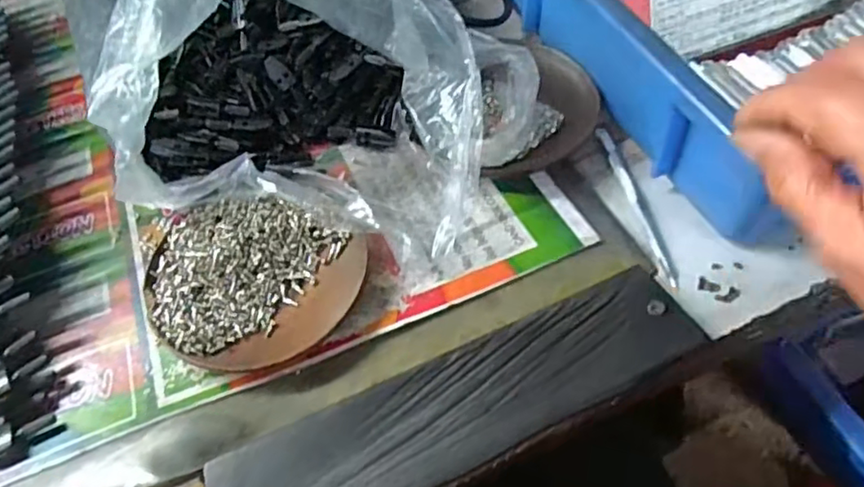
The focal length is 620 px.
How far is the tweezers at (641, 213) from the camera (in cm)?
34.2
